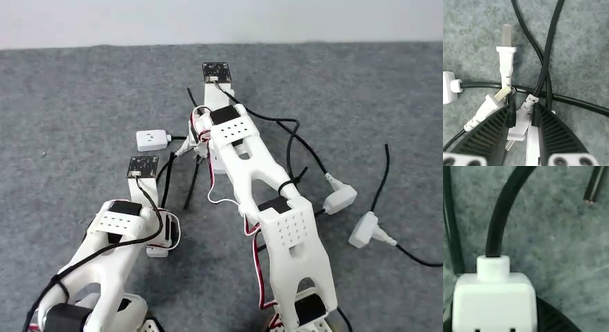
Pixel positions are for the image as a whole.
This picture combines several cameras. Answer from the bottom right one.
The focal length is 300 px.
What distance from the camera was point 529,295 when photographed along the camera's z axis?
99 millimetres

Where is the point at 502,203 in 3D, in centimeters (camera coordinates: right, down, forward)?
(-0.7, -1.4, 9.4)

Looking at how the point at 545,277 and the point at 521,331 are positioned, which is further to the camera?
the point at 545,277

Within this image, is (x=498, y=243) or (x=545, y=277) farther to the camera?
(x=545, y=277)

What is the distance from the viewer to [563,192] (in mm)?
113

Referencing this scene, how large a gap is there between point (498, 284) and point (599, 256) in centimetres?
4.5

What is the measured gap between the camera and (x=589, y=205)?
116 millimetres

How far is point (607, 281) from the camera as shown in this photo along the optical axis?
0.126m

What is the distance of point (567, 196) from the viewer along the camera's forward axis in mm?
114

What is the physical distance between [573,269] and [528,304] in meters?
0.031

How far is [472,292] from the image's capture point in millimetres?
96

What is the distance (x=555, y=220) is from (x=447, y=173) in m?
0.043

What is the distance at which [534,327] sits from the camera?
0.100 metres

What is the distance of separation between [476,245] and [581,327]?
0.057 m

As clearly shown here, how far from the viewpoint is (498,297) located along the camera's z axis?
97 millimetres

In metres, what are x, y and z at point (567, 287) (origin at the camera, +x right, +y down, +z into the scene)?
(0.016, 0.015, 0.123)

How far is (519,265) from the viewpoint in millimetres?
117

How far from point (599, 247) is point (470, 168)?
0.188ft

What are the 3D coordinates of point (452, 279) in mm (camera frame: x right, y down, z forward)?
(-28, 12, 114)
